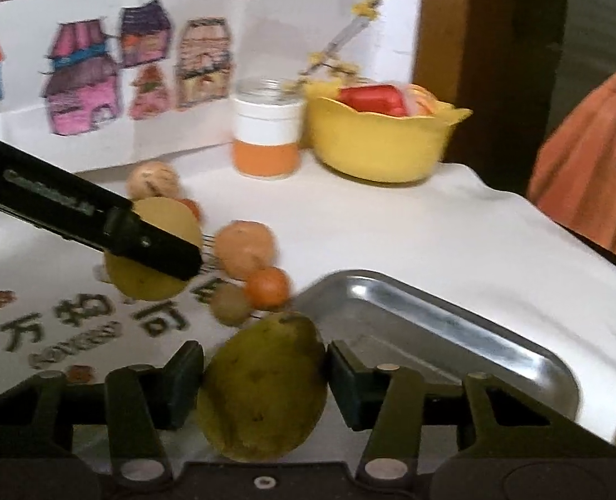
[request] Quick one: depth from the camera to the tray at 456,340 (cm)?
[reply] about 27.2 centimetres
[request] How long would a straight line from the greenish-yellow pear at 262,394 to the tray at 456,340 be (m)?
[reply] about 0.195 metres
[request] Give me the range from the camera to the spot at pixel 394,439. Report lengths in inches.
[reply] about 2.6 inches
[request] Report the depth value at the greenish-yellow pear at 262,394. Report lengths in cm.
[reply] about 11.6 centimetres
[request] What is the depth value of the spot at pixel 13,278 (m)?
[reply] about 0.267 metres
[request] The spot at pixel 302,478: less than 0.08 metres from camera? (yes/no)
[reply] yes
